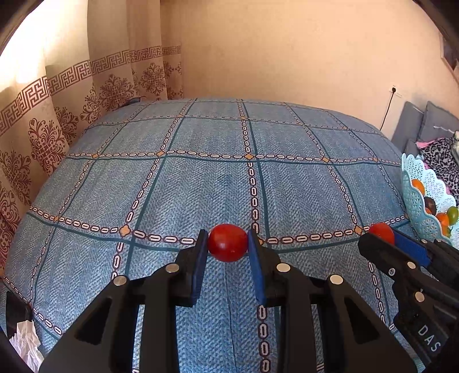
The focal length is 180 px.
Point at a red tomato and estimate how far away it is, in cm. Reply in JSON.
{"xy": [227, 244], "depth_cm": 11.0}
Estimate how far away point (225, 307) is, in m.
0.114
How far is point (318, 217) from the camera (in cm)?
17.4
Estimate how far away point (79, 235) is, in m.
0.139
